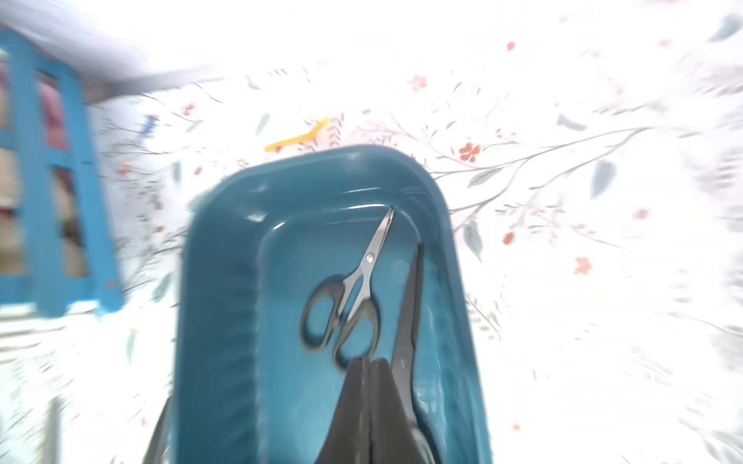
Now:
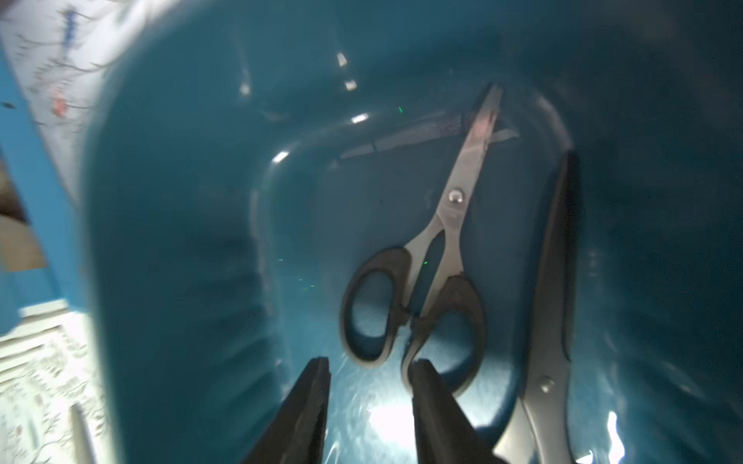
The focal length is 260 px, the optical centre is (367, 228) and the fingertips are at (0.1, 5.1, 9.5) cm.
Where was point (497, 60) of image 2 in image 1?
[394, 197]
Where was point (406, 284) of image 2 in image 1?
[341, 302]
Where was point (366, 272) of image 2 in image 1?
[320, 295]
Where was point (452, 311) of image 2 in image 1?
[364, 318]
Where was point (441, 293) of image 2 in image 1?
[359, 308]
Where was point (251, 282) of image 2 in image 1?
[251, 295]
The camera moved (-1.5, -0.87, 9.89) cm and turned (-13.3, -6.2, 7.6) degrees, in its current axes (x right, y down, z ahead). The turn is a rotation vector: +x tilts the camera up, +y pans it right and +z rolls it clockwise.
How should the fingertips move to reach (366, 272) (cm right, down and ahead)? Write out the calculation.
Match in image 1: (320, 295)
Lens distortion: small, but non-square pixels can throw off triangulation
Depth ~ 12.3 cm
Right of the camera = (x - centre x) * depth / focal length = (366 - 367) * 12.3 / 260 = 0.0 cm
Down from the camera = (y - centre y) * depth / focal length = (272 - 228) * 12.3 / 260 = 2.1 cm
From the fingertips = (right, down, depth) - fingertips = (0.0, 2.1, 12.3) - (0.1, 5.1, 9.5) = (-0.1, -3.0, 2.8) cm
Would closing now pinch that exact spot? no
